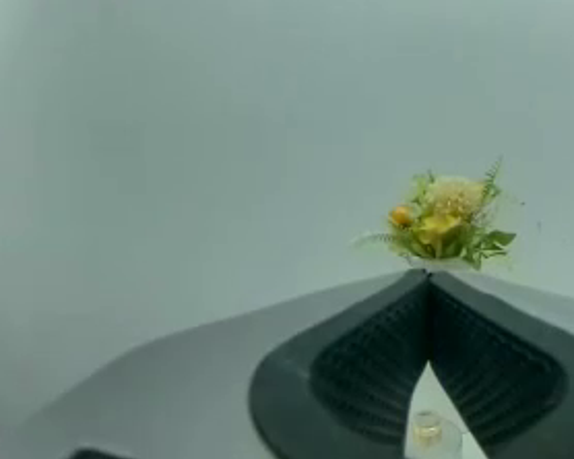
**Question:** For the log: distance between the surface at (399, 73) and the surface at (467, 96)? [inches]
**Answer:** 5.6

**Question:** Judging from the image, how far is the surface at (444, 209) from the surface at (230, 139)? [inches]
**Answer:** 17.6

**Question:** The surface at (230, 139) is how far from the camera? [inches]
**Answer:** 24.6

**Question:** How far off is the surface at (467, 96) from whoever took this picture? [inches]
**Answer:** 18.5

**Question:** does the surface at (399, 73) sit further than 10 inches away from the lens
**Answer:** yes

**Question:** What is the Euclidean distance between the surface at (319, 168) and the surface at (323, 36)? [inches]
**Answer:** 10.3

